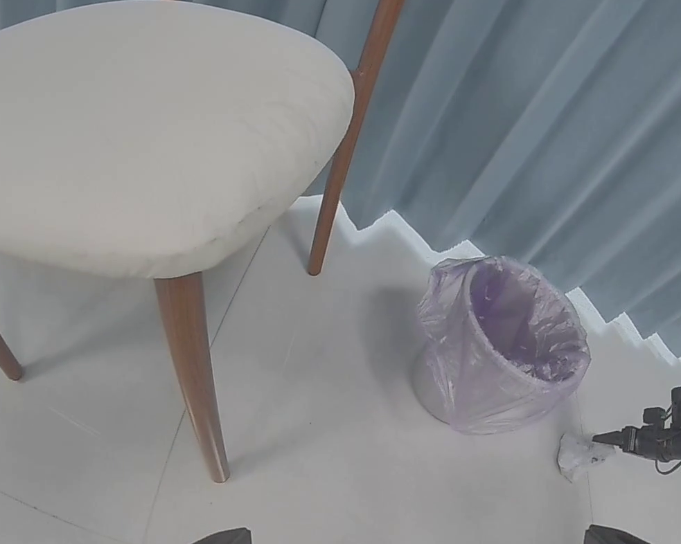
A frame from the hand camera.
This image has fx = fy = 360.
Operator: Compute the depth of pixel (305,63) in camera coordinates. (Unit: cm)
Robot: Estimated at 30.2 cm.
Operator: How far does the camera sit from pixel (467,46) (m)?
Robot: It's roughly 0.580 m from the lens.
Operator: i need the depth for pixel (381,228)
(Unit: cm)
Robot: 89.1 cm or so.
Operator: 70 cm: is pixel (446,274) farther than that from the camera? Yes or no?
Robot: No.
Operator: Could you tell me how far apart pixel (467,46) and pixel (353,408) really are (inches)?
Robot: Best guess: 26.1 in.
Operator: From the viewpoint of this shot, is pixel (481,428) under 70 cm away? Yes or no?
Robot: Yes.
